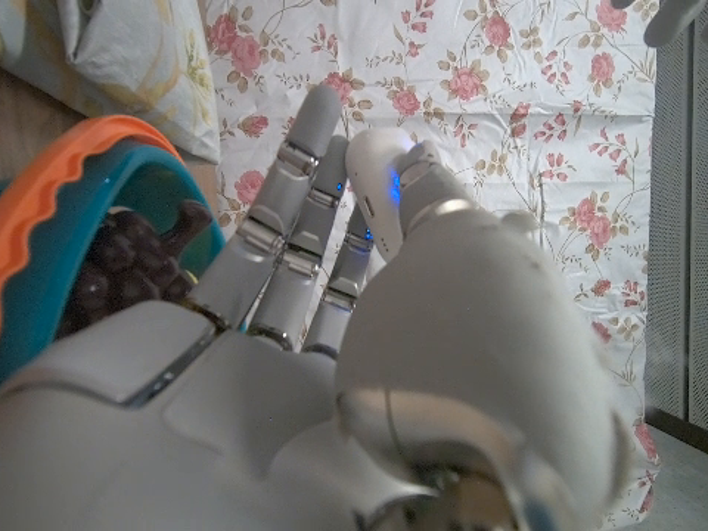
camera range to the surface at (24, 252): 10 centimetres
distance between the surface at (605, 322) and the surface at (547, 108): 42 centimetres
the surface at (313, 62) z distance from camera: 58 centimetres
the surface at (680, 180) depth beyond the surface at (605, 322): 58 centimetres
lens-to-surface at (630, 173) distance: 67 centimetres
camera range to the surface at (502, 58): 62 centimetres
